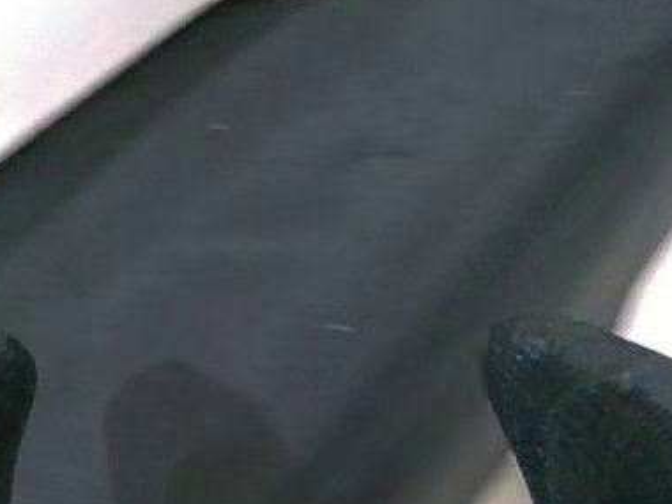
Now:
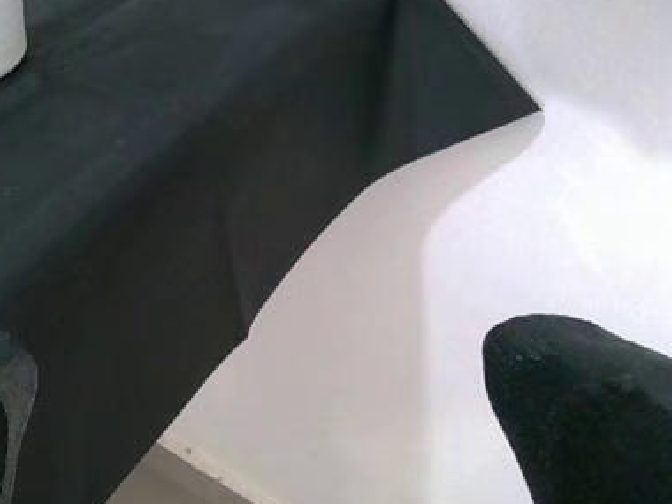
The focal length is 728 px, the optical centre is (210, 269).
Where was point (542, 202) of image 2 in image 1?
out of view
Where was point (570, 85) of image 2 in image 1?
out of view
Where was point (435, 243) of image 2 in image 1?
out of view
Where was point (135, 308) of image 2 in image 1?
hidden
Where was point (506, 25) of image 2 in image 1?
out of view
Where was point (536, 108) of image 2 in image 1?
out of view
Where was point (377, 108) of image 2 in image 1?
out of view
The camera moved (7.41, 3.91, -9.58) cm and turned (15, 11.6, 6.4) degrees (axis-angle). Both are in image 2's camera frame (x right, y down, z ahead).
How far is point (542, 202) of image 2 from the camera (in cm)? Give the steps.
Same point in image 1: out of view, so can't triangulate
Depth ~ 44.4 cm
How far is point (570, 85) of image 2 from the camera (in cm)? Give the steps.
Same point in image 1: out of view, so can't triangulate
Depth ~ 39.3 cm
